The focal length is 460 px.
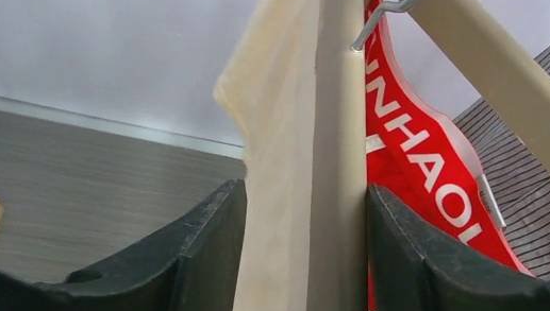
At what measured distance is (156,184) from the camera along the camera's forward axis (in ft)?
2.14

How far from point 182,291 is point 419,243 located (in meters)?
0.05

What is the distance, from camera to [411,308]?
7.8 centimetres

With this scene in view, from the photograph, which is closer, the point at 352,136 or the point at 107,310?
the point at 107,310

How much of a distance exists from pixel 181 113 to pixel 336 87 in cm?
54.1

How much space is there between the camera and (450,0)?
196 millimetres

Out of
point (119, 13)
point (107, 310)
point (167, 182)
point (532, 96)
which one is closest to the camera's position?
point (107, 310)

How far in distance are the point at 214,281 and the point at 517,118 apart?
158mm

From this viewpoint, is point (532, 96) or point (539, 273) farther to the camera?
point (539, 273)

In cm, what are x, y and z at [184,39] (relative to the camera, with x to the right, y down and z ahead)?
(-10.7, -13.9, 55.4)

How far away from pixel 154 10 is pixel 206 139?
0.24 metres

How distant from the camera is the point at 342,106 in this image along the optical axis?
14.6 cm

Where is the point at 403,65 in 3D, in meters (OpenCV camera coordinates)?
(0.160, -0.112, 0.555)

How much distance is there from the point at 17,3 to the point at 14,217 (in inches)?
9.96

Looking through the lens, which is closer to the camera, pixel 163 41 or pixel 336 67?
pixel 336 67

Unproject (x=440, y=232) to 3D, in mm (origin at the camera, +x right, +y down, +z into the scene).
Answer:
(36, 17, 97)

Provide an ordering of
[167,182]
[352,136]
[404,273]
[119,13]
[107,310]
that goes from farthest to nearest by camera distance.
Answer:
1. [167,182]
2. [119,13]
3. [352,136]
4. [404,273]
5. [107,310]

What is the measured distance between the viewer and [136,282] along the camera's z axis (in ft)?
0.22

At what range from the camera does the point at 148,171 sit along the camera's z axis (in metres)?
0.66

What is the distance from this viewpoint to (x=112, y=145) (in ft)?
2.18

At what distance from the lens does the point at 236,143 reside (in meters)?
0.71

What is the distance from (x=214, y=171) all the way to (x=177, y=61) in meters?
0.18

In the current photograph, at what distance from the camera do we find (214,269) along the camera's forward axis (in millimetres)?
100
